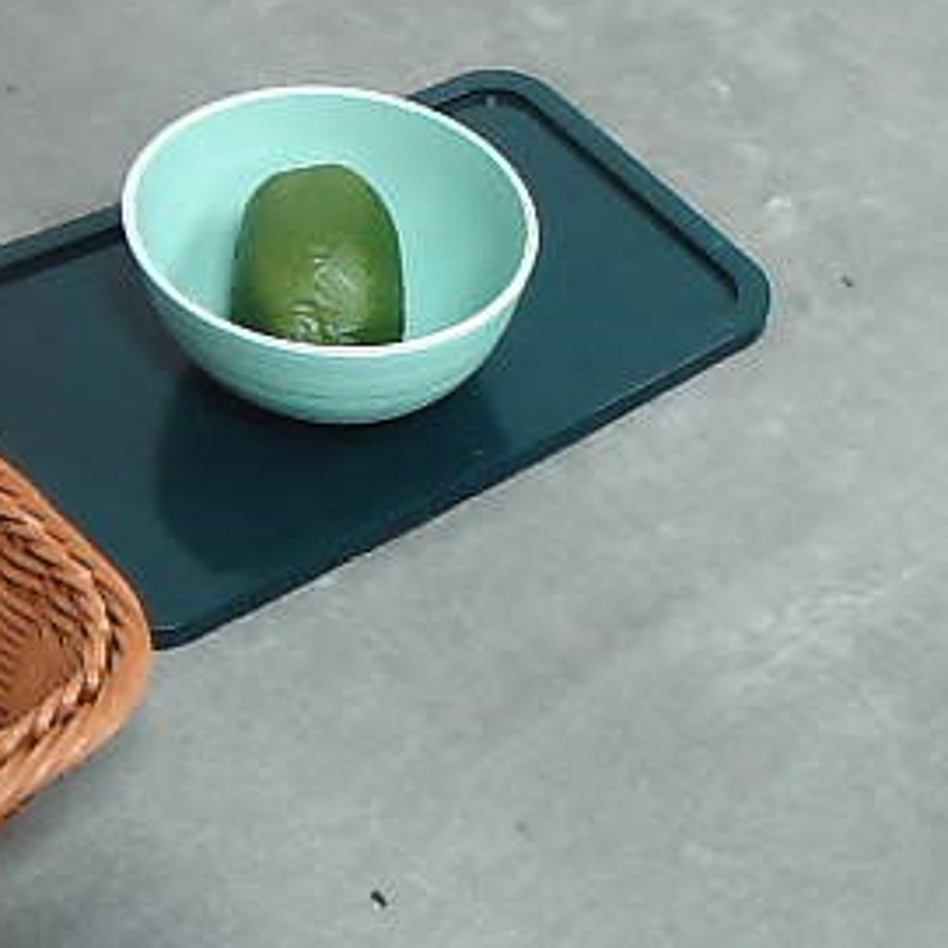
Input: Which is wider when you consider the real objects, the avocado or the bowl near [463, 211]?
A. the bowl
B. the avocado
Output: A
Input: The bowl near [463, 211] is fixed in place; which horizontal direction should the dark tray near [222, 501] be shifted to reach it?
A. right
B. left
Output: A
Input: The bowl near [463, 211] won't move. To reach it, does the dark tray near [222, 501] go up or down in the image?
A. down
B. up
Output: B
